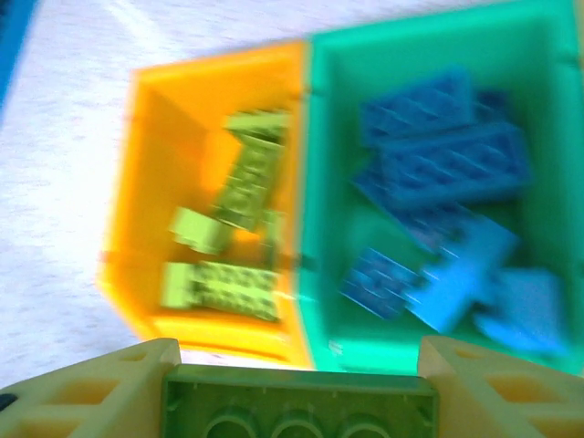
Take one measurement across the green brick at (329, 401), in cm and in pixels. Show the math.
Actual size ≈ 5.8 cm
Opposite edges: (162, 401), (437, 401)
Size in the image = 437 - 162 = 275 px
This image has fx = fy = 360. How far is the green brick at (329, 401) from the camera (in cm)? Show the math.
Distance = focal length · actual size / size in the image = 360 · 5.8 / 275 = 7.6 cm
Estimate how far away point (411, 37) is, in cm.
17.1
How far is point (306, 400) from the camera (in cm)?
7.4
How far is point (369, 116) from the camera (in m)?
0.22
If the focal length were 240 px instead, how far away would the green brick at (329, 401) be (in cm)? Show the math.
Distance = focal length · actual size / size in the image = 240 · 5.8 / 275 = 5.1 cm
